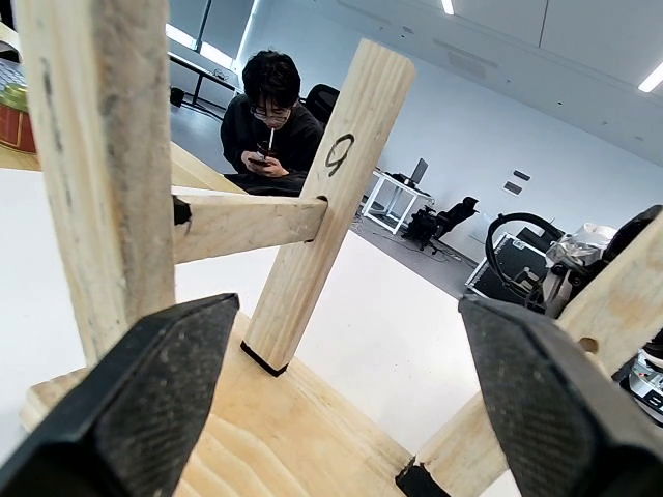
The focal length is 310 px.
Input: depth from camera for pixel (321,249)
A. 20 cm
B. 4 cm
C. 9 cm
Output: A. 20 cm
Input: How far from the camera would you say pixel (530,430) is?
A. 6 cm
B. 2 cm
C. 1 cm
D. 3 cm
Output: A. 6 cm
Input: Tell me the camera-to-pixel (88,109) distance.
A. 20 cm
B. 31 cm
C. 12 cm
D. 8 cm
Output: D. 8 cm
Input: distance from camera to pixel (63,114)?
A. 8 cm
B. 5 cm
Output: A. 8 cm
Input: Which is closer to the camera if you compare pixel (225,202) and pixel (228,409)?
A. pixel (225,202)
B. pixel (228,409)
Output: A. pixel (225,202)
